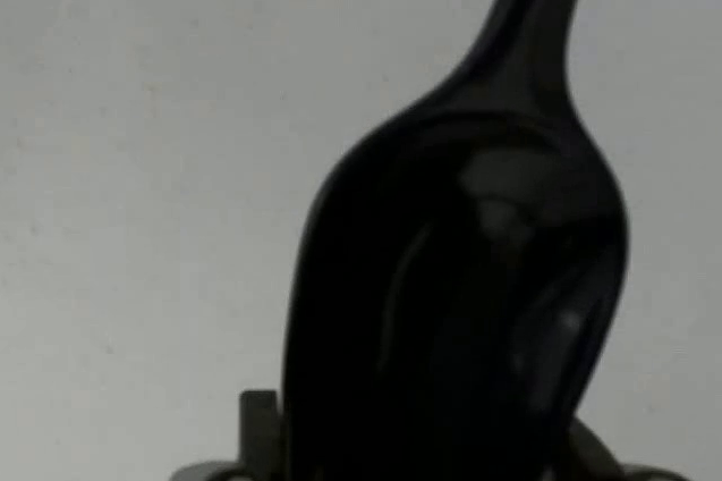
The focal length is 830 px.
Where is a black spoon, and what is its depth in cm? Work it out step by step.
Location: (461, 258)
Opposite edges: (311, 214), (620, 282)
Size in the image = √((620 - 311)² + (282 - 214)²) = 316 px
Physical size ≈ 4.8 cm
Depth = focal length × physical size / size in the image = 830 × 4.8 / 316 = 12.6 cm
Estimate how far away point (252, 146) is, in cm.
21.6
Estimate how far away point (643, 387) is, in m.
0.270
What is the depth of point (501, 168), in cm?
12.1
